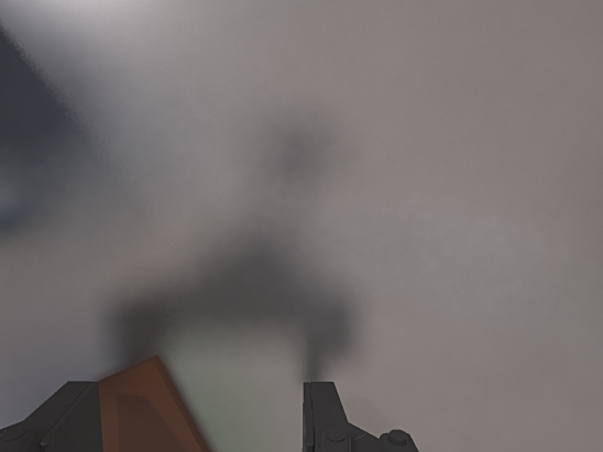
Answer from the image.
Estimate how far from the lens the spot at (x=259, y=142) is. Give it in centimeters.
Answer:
15.2
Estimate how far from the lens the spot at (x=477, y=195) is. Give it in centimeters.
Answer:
15.5
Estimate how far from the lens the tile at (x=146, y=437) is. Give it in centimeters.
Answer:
16.2
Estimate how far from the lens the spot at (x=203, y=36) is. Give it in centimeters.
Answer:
14.7
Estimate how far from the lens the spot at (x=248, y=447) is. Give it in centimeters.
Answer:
16.8
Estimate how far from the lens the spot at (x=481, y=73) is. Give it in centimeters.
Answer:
15.0
